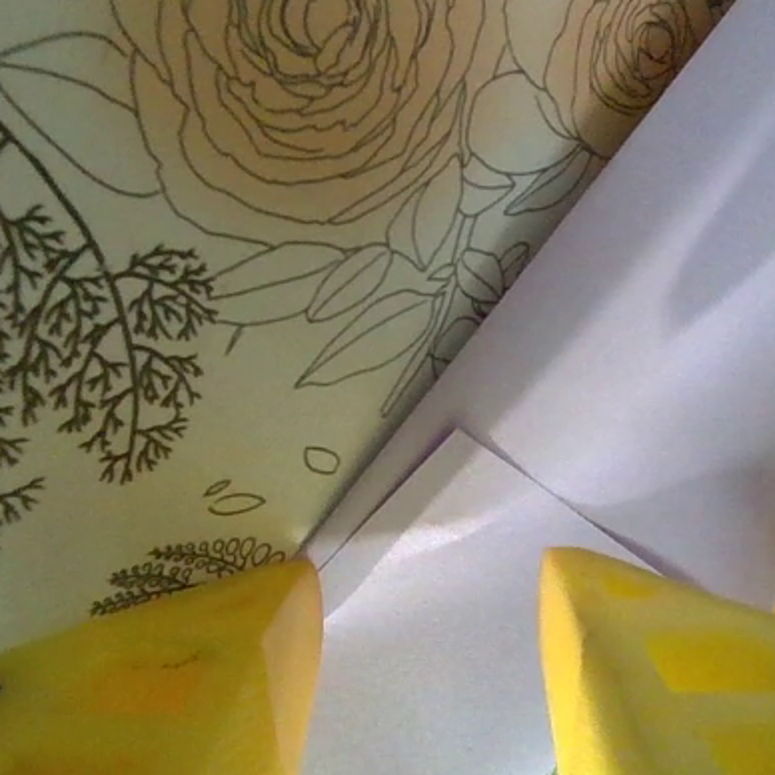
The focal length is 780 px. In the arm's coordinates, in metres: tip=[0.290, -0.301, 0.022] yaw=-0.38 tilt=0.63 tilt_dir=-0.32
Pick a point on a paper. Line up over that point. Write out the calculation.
Paper: at (762, 224)
Spot straight below the gripper: (393, 560)
Error right in the image ≈ 0.067 m
Error up in the image ≈ 0.031 m
Image right, in the arm's axes = (cos(yaw), sin(yaw)) = (cos(-0.38), sin(-0.38)) = (0.929, -0.371)
Image up, in the arm's axes = (-sin(yaw), cos(yaw)) = (0.371, 0.929)
Move = error right · image right + error up · image up = 0.067 · (0.929, -0.371) + 0.031 · (0.371, 0.929) = (0.074, 0.004) m
Target = tip + move = (0.290, -0.301) + (0.074, 0.004) = (0.364, -0.297) m
Distance to move = √(0.074² + 0.004²) = 0.074 m
Already lined up (within 0.02 m)? 0.074 ≥ 0.02, so no
